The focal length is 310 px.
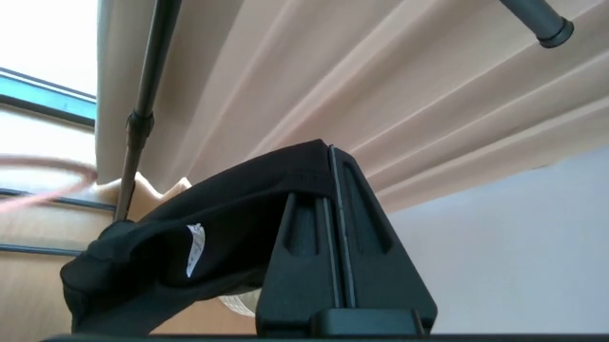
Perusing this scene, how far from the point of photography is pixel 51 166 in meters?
1.00
